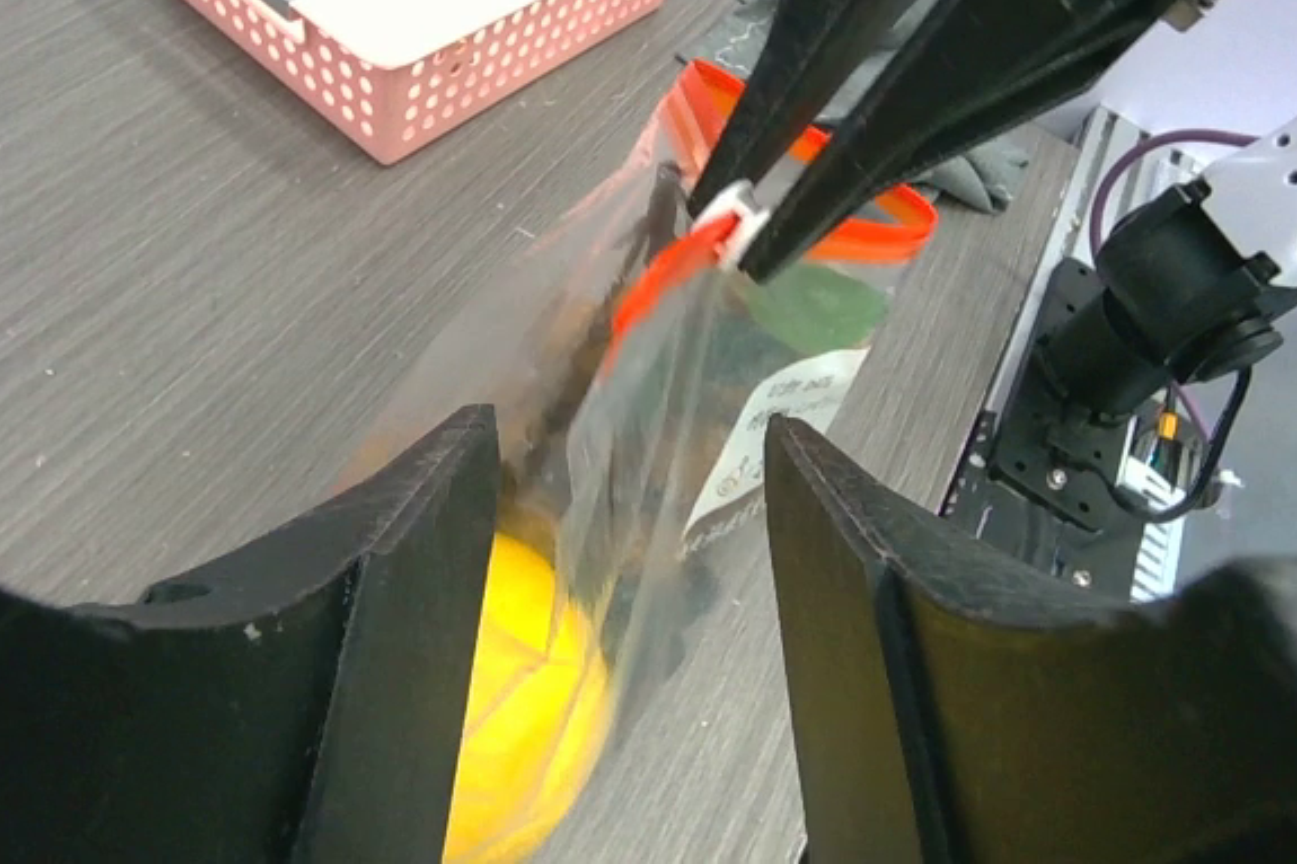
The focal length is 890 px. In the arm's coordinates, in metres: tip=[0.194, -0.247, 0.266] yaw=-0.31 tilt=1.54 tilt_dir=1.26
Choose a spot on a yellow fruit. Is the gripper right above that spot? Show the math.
Yellow fruit: pixel (537, 711)
Spot straight below the gripper: (471, 750)
Error right in the picture ~ 0.002 m
Error up in the picture ~ -0.023 m, after correcting for the viewing angle (in raw pixels, the point is above the landing spot)
Picture right, in the arm's axes = (cos(yaw), sin(yaw)) = (cos(-0.31), sin(-0.31)) = (0.952, -0.305)
Picture up, in the arm's axes = (-sin(yaw), cos(yaw)) = (0.305, 0.952)
Move = error right * picture right + error up * picture up = 0.002 * (0.952, -0.305) + (-0.023) * (0.305, 0.952) = (-0.005, -0.023) m
Goal = tip + move = (0.194, -0.247) + (-0.005, -0.023) = (0.189, -0.270) m
Length of the move = sqrt((-0.005)**2 + (-0.023)**2) = 0.024 m
Lined up (within 0.02 m)? 0.024 >= 0.02, so no
